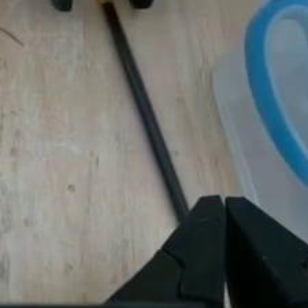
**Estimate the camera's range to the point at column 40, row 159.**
About 13.4 cm

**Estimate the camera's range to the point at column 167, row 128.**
About 15.4 cm

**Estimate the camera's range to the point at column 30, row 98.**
About 14.0 cm

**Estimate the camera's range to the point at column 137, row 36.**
About 16.3 cm

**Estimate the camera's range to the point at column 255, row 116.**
About 15.7 cm

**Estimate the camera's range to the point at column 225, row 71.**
About 17.0 cm

